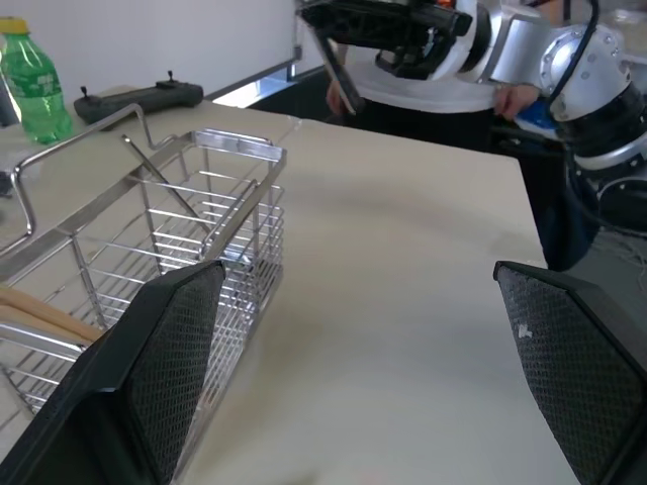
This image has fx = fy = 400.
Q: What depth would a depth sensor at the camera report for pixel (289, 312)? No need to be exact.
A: 35 cm.
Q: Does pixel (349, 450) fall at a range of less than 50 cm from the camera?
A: Yes.
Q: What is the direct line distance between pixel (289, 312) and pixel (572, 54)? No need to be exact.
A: 31 cm.
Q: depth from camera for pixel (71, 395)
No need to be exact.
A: 6 cm.
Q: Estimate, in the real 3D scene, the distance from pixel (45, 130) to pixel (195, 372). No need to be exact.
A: 63 cm.
